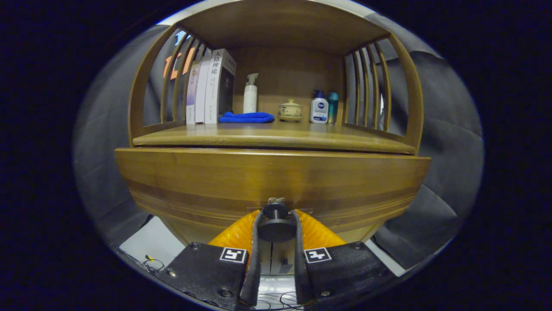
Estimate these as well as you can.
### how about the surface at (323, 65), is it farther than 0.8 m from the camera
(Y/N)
N

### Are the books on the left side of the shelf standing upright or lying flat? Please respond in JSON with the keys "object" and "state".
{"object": "books", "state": "upright"}

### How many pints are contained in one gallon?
One gallon contains eight pints.

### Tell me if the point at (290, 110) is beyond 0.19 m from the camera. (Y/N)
Y

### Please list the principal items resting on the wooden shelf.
Books, bottles, a blue cloth, a small pot

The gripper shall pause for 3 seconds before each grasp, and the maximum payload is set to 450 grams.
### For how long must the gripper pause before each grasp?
The gripper must pause for 3 seconds before each grasp.

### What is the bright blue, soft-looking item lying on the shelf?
A piece of cloth

